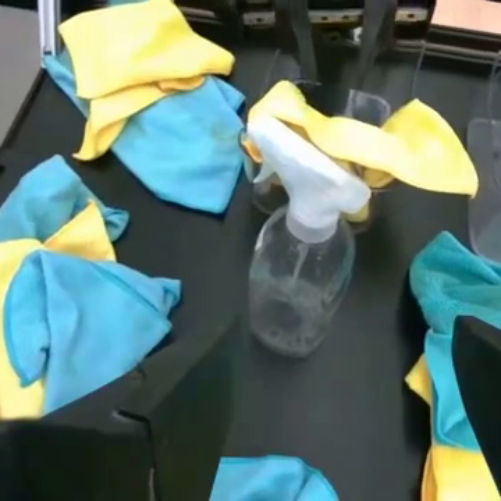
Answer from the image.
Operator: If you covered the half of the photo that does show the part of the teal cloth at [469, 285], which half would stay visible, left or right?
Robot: left
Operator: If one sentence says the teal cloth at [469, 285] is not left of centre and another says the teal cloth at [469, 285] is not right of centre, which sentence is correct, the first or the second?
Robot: the first
